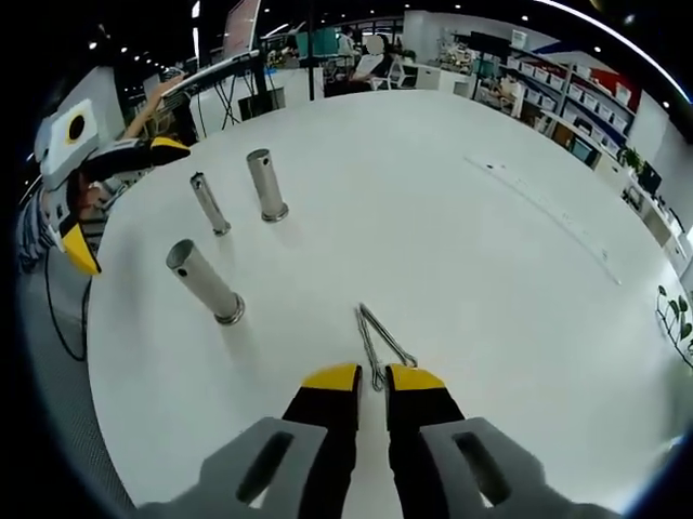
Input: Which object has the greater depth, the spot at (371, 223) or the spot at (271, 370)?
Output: the spot at (371, 223)
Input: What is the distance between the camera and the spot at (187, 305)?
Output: 15 centimetres
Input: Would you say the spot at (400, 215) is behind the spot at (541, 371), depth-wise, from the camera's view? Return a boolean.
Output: true
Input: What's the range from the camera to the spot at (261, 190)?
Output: 17 centimetres
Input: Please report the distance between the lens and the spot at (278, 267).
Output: 17 centimetres
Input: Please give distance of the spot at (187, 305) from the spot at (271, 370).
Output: 9 centimetres
